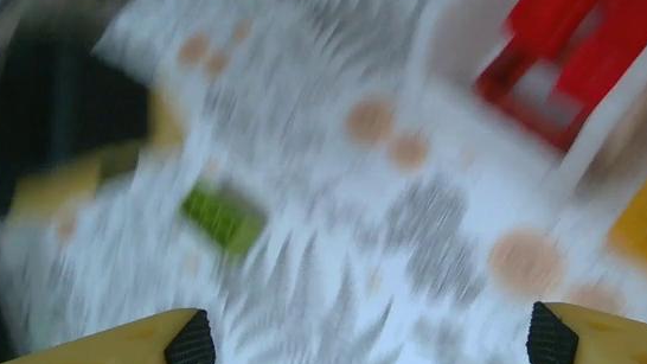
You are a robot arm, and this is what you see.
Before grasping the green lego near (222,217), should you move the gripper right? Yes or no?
No
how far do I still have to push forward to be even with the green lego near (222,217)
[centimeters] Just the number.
21.4
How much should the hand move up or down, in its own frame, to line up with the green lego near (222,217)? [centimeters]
11.3 down
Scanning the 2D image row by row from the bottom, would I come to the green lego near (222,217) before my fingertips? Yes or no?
No
